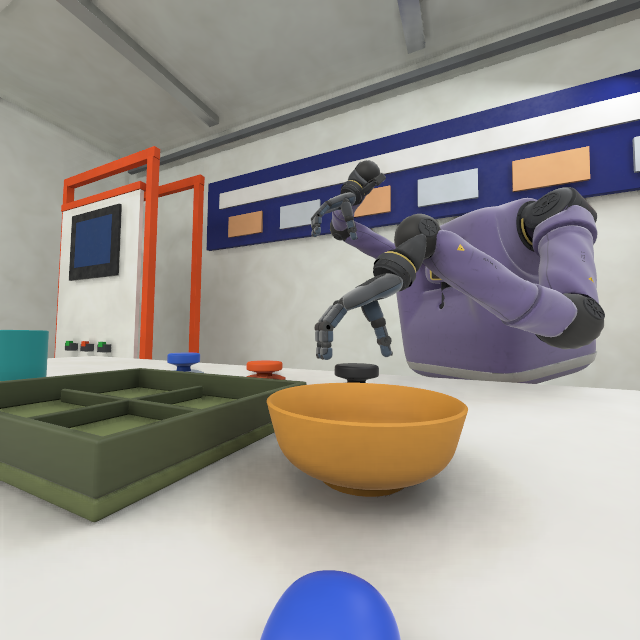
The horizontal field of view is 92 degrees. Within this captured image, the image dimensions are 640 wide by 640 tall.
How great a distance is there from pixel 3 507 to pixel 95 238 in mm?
2902

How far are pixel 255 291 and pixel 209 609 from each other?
3.358 m

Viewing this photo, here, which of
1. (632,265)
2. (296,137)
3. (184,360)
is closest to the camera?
(184,360)

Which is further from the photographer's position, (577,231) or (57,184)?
(57,184)

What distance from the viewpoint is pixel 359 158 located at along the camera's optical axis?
284.6 centimetres

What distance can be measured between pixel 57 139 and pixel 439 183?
4354mm

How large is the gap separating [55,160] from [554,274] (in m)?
5.008

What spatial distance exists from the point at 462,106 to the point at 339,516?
128.72 inches

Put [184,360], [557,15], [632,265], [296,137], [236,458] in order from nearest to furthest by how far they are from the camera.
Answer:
[236,458] → [184,360] → [632,265] → [557,15] → [296,137]

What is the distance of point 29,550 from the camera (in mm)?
117

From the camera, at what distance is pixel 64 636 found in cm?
8.4

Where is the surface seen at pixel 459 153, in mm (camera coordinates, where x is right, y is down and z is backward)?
(1118, -1335, -2462)

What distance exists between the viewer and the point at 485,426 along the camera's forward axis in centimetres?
28.7

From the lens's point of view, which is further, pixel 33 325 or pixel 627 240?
pixel 33 325

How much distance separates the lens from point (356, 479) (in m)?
0.138

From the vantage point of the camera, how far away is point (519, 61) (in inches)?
94.27

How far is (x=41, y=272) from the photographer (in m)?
3.480

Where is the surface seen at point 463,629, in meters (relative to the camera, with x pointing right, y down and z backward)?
(0.041, 0.088, -0.088)

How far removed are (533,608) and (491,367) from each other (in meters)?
0.711

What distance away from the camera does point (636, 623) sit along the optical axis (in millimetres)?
90

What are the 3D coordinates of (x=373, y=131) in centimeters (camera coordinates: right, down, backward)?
(50.1, -176.5, -287.5)

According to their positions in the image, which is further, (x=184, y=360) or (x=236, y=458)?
(x=184, y=360)

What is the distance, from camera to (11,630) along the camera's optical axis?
86 millimetres
